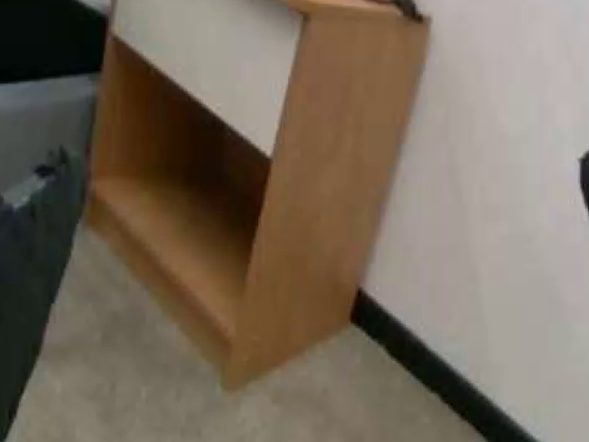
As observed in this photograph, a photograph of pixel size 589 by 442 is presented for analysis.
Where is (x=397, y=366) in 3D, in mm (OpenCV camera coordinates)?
(180, 190, 1078)

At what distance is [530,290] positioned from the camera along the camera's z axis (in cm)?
93.9

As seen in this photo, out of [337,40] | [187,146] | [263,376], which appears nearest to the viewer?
[337,40]

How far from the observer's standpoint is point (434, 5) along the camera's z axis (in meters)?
0.995

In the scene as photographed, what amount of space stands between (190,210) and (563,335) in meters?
0.632

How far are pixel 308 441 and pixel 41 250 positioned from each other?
811 mm

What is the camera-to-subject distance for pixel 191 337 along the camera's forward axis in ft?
3.106

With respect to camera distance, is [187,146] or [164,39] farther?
[187,146]

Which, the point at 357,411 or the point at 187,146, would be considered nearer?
the point at 357,411

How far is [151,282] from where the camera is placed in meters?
0.991

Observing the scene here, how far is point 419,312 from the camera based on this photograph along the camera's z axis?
1.058 m

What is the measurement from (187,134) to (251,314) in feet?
1.315

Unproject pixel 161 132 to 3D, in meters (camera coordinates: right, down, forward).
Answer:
(-0.247, -0.123, 1.124)

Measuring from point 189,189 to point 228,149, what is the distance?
14.2 cm

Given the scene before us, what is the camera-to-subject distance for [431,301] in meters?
1.044

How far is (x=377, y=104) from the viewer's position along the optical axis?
0.936m

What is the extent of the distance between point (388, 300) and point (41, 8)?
2.249 ft

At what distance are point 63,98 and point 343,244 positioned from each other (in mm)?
496

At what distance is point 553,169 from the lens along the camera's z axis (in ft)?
2.960

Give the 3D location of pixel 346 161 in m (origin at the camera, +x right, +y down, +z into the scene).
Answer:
(0.078, -0.068, 0.926)

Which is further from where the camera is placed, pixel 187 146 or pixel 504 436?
pixel 187 146

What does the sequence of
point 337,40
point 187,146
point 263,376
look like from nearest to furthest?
point 337,40 → point 263,376 → point 187,146

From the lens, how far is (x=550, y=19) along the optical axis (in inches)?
34.83
